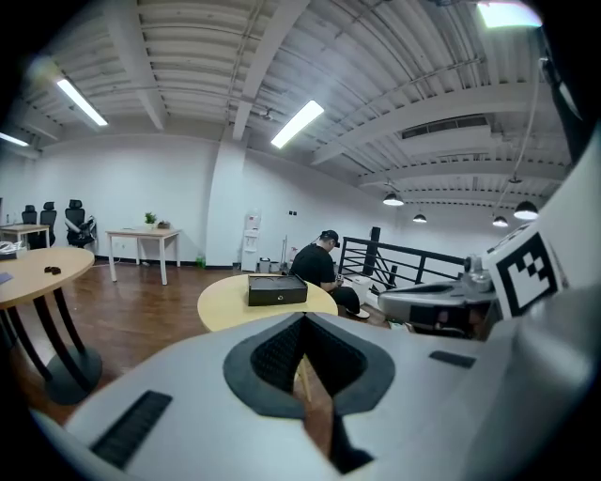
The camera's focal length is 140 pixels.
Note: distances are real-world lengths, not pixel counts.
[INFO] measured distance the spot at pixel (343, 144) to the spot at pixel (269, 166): 1.63 m
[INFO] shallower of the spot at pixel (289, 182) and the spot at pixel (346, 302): the spot at pixel (346, 302)
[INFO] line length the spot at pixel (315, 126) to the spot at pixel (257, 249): 2.63 m
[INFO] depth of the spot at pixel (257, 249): 2.78 m
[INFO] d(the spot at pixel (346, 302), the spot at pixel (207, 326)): 1.40 m
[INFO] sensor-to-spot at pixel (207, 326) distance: 0.34 m
